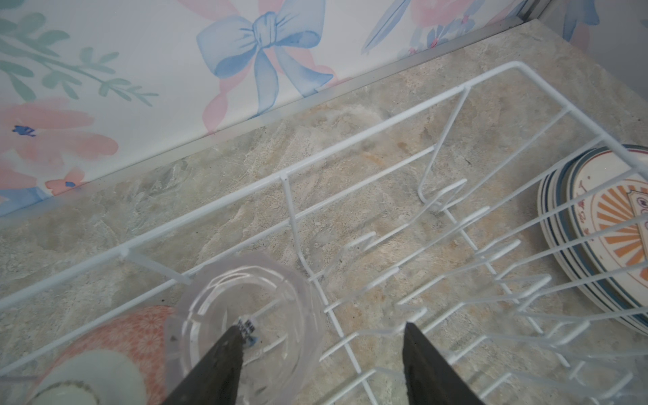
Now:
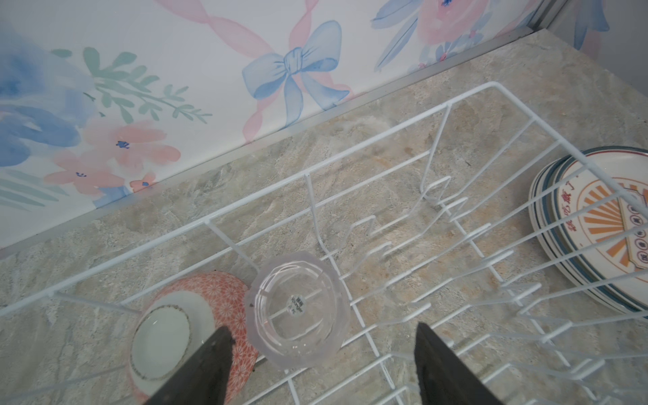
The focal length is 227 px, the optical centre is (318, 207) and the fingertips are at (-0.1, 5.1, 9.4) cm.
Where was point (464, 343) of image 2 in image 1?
[476, 379]
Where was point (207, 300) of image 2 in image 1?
[136, 363]
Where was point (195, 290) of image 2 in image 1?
[120, 347]
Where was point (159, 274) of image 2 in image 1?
[82, 309]
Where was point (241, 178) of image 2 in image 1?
[200, 177]
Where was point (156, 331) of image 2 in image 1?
out of view
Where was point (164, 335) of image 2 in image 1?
out of view
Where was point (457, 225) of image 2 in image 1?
[462, 235]
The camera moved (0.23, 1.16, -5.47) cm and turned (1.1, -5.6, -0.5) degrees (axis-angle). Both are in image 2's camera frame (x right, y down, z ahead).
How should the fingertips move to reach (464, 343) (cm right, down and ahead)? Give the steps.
In image 1: (476, 379)
Lens distortion: small
Corrected for the turn = (476, 379) rotated by (-1.1, 5.6, 0.5) degrees = (513, 402)
Parallax in y = 402 - 343 = 59 px
Pixels from centre = 402 - 207 = 195 px
Depth = (focal length × move down - pixels from centre × move ahead) / parallax = (227 × 1.16 - 195 × (-5.47)) / 59 = (263.32 - (-1066.65)) / 59 = 1329.97 / 59 = 22.5 cm
Right of the camera ≈ 14.5 cm
Down from the camera ≈ 12.6 cm
From the fingertips = (right, down, depth) - fingertips = (14.5, 12.6, 22.5) - (-0.1, 5.1, 9.4) = (14.6, 7.5, 13.1) cm
Is that point where the fingertips would close? no
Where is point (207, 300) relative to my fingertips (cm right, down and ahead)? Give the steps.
In image 1: (136, 363)
Lens distortion: small
Corrected for the turn = (136, 363) rotated by (-1.1, 5.6, 0.5) degrees = (167, 357)
Parallax in y = 357 - 300 = 57 px
Pixels from centre = 357 - 207 = 150 px
Depth = (focal length × move down - pixels from centre × move ahead) / parallax = (227 × 1.16 - 150 × (-5.47)) / 57 = (263.32 - (-820.5)) / 57 = 1083.82 / 57 = 19.0 cm
Right of the camera ≈ -9.3 cm
Down from the camera ≈ 7.2 cm
From the fingertips = (right, down, depth) - fingertips = (-9.3, 7.2, 19.0) - (-0.1, 5.1, 9.4) = (-9.2, 2.1, 9.6) cm
Is that point where the fingertips would close? no
